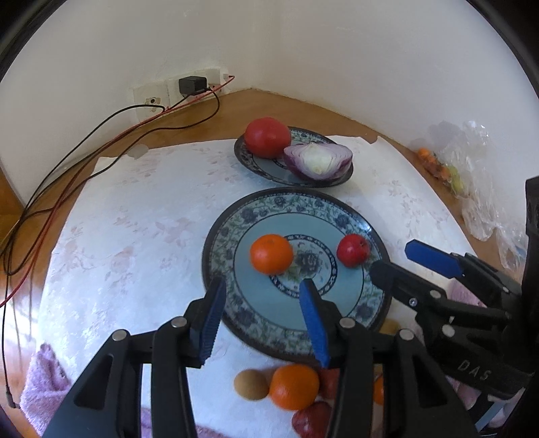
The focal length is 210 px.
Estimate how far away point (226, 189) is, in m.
0.245
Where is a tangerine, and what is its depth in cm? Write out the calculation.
Pixel: (272, 253)
Opposite edges: (250, 254), (293, 254)
Size in pixels = 293 − 250 = 43 px
Actual size ≈ 3.5 cm
Depth = focal length × actual size / size in pixels = 210 × 3.5 / 43 = 17.1 cm
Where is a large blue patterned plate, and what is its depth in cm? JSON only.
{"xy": [262, 312], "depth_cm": 15.3}
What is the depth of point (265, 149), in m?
0.263
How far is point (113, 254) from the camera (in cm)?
17.6
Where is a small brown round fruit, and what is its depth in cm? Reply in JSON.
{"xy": [249, 383], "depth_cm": 10.7}
